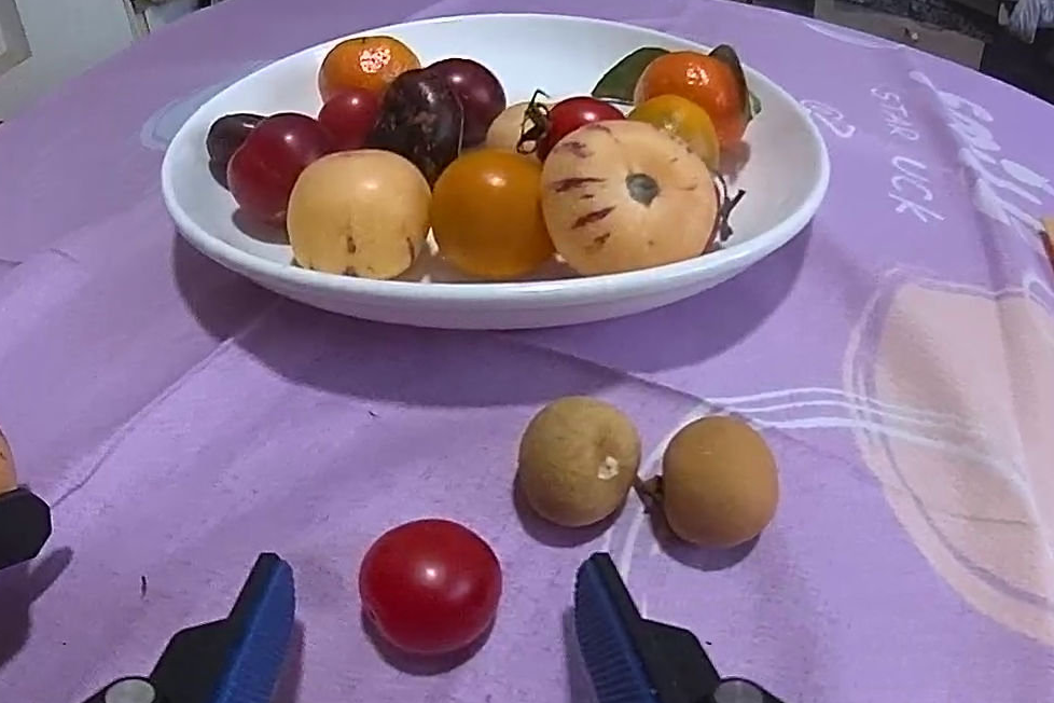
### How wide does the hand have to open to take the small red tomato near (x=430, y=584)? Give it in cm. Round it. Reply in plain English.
Measured across, the small red tomato near (x=430, y=584) comes to 3 cm.

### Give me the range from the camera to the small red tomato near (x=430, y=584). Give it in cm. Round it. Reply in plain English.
The small red tomato near (x=430, y=584) sits 12 cm from the camera.

